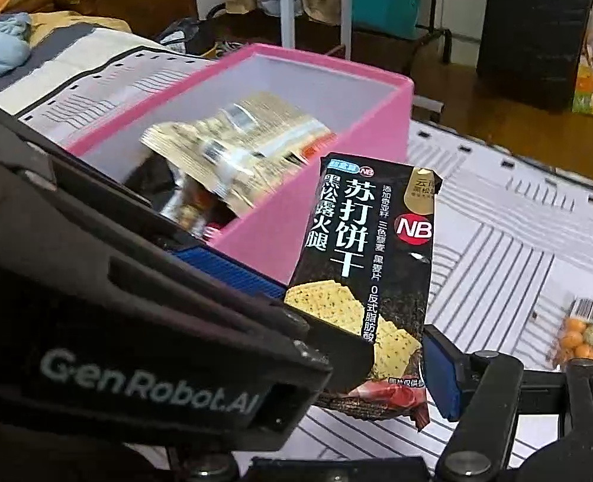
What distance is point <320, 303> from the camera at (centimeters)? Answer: 14.6 centimeters
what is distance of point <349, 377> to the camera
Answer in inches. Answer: 4.8 inches
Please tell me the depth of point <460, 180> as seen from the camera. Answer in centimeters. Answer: 44.4 centimeters
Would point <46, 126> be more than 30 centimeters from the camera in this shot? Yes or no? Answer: Yes
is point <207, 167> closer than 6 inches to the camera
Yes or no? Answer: No
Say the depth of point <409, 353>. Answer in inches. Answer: 5.3 inches
